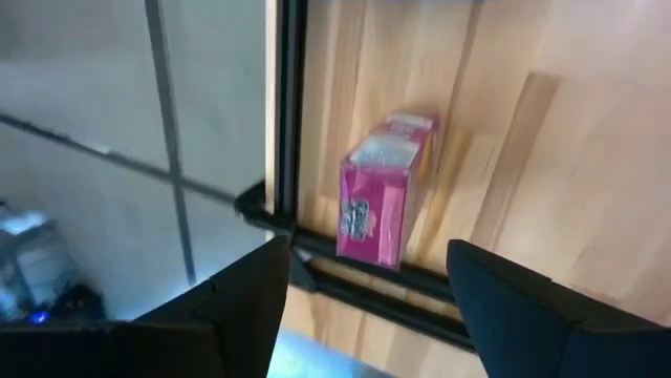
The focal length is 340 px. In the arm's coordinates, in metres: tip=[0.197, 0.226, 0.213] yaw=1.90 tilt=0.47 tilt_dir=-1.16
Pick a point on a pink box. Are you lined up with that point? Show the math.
Pink box: pixel (382, 189)
Where the gripper would land: (464, 131)
Gap right in the picture ~ -0.025 m
Gap up in the picture ~ -0.012 m
Picture right, in the arm's axes = (cos(yaw), sin(yaw)) = (cos(1.90), sin(1.90)) = (-0.323, 0.946)
Picture up, in the arm's axes = (-sin(yaw), cos(yaw)) = (-0.946, -0.323)
Move = gap right * picture right + gap up * picture up = -0.025 * (-0.323, 0.946) + (-0.012) * (-0.946, -0.323) = (0.019, -0.020) m
New position = tip + move = (0.197, 0.226) + (0.019, -0.020) = (0.216, 0.206) m
Distance to move = sqrt(0.019**2 + (-0.020)**2) = 0.028 m
Lined up (within 0.02 m)? 0.028 >= 0.02, so no
